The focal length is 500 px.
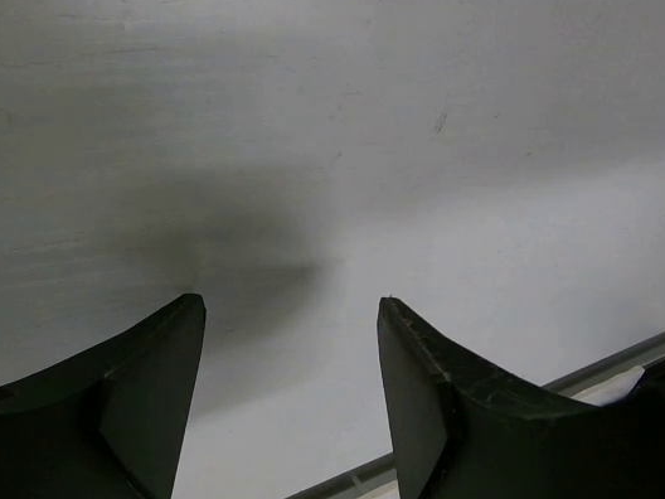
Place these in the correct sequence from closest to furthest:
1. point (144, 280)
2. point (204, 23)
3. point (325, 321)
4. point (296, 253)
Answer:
point (204, 23) → point (144, 280) → point (296, 253) → point (325, 321)

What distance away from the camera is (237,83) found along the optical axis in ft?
0.400

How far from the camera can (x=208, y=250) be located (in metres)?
0.145

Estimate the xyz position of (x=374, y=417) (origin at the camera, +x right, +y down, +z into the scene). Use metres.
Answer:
(0.022, 0.087, 0.257)

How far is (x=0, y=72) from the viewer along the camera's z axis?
95 millimetres

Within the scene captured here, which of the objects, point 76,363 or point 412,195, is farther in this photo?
point 412,195

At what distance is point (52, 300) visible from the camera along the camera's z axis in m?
0.128

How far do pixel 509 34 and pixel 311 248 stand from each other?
0.093m

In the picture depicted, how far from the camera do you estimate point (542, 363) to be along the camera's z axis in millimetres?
331

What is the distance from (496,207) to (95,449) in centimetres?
17.6

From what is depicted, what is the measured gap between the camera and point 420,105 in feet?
0.512

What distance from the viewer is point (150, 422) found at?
99mm

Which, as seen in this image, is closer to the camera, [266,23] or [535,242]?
[266,23]

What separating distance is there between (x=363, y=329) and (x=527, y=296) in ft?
0.350

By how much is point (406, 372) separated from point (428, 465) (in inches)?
0.89

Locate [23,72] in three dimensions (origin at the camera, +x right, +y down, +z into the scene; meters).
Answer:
(-0.063, -0.036, 0.097)

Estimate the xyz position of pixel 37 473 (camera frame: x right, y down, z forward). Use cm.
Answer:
(-3.6, 2.7, 5.8)

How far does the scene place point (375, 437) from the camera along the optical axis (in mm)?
272

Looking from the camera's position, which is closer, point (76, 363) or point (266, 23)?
point (76, 363)

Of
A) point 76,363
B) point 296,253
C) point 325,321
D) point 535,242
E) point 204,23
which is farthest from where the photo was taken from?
point 535,242

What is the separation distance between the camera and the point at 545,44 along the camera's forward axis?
16.9cm

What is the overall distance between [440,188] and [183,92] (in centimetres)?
10.1

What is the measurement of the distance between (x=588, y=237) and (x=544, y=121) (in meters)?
0.099
